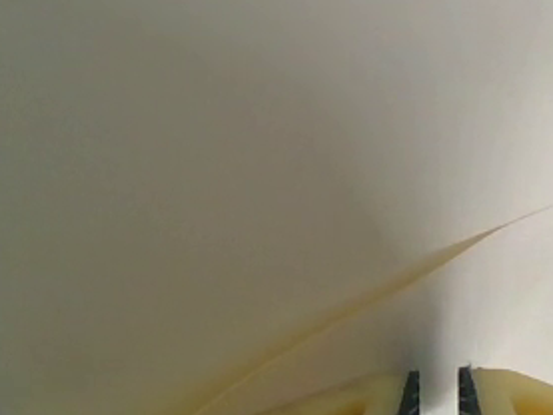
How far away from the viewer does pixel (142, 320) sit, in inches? 2.6 in
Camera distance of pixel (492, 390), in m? 0.081 m
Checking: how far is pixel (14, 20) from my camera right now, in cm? 4.8 cm
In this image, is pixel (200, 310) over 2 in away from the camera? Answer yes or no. Yes
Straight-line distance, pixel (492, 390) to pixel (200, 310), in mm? 32 mm
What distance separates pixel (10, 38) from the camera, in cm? 4.9 cm
